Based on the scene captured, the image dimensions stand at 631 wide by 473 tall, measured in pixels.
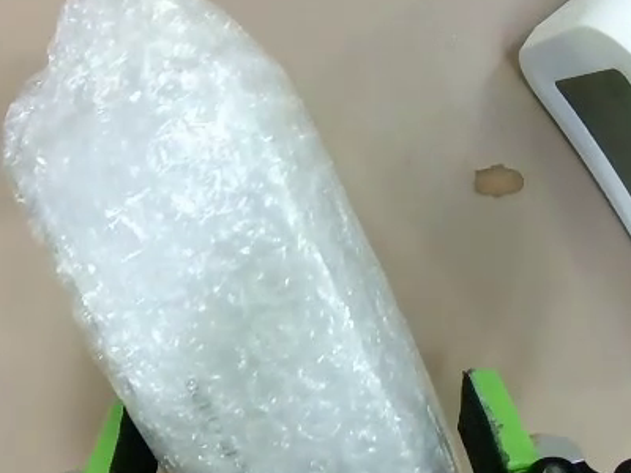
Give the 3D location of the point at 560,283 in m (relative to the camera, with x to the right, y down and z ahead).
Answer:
(0.081, 0.015, 0.177)

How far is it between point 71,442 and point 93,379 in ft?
0.106

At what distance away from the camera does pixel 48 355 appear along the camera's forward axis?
190 millimetres

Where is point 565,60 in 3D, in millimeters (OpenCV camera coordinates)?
(61, -42, 125)

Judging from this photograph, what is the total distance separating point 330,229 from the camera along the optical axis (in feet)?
0.327

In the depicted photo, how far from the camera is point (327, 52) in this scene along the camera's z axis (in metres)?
0.166

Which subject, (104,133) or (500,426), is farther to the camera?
(500,426)

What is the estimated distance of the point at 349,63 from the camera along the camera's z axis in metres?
0.167

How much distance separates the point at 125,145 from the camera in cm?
9.4

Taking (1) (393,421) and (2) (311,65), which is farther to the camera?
(2) (311,65)

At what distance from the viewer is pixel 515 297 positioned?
178mm

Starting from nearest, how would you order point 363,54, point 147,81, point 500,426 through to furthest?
point 147,81, point 500,426, point 363,54

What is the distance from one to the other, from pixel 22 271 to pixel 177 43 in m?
0.130

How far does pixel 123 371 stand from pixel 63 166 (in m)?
0.040

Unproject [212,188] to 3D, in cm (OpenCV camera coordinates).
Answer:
(-1.7, -0.8, 9.5)

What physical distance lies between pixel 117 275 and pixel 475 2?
0.132m

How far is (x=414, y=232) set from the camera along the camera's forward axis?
0.577ft

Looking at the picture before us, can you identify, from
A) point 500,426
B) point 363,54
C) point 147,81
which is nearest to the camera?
point 147,81

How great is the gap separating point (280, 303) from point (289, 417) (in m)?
0.022

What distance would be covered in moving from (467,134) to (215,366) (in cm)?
10.9

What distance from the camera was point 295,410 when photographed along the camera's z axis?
0.103m

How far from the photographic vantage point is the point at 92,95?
0.310 feet

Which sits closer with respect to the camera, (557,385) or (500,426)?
(500,426)
